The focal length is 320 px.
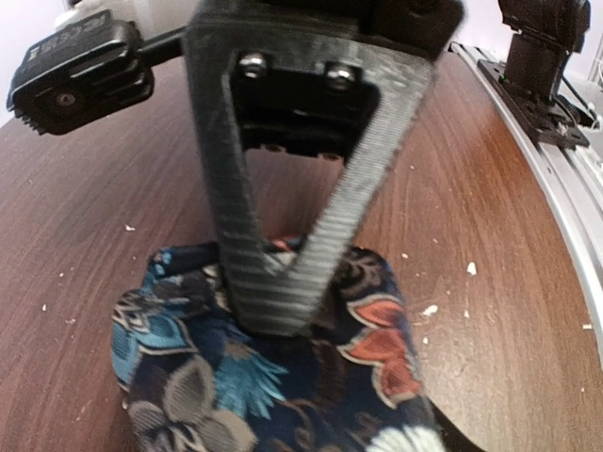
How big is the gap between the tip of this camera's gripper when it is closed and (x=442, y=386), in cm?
4.8

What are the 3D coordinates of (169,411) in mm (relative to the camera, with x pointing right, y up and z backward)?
(-25, -32, -47)

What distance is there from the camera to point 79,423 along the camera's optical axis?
8.9cm

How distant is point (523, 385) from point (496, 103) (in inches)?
10.53

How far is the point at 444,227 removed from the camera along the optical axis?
152 mm

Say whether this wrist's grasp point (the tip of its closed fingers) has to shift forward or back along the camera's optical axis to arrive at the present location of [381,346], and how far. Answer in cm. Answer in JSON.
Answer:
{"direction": "back", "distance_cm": 3.4}

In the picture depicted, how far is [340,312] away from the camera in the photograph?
68 mm

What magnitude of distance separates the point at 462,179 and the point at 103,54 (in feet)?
0.626

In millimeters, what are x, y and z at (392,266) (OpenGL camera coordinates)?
(37, -14, -137)

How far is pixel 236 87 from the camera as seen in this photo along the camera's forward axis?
2.79 inches

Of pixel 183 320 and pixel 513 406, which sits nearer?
pixel 183 320

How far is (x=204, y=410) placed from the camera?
0.049 meters

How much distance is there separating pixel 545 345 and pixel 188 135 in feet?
0.851

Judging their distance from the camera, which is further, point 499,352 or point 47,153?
point 47,153

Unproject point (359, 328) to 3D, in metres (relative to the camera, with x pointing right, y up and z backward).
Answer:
(0.010, -0.019, -0.064)

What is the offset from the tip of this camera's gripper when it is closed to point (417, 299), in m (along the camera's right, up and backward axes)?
(0.044, 0.026, -0.032)

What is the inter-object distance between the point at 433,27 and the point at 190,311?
0.087 metres

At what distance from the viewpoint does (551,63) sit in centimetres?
20.9

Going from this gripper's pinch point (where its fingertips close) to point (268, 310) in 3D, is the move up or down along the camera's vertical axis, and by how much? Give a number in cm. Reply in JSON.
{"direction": "up", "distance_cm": 3.7}

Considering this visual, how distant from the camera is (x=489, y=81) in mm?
292

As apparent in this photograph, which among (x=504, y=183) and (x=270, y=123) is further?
(x=504, y=183)

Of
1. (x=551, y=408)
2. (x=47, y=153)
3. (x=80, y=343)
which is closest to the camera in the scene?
(x=551, y=408)

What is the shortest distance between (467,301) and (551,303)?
4.7 cm

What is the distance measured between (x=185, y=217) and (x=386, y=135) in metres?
0.128

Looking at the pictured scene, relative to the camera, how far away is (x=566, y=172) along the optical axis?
0.602ft

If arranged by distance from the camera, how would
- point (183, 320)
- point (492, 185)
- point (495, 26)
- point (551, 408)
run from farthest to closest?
1. point (495, 26)
2. point (492, 185)
3. point (551, 408)
4. point (183, 320)

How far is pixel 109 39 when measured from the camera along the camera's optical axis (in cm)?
7.1
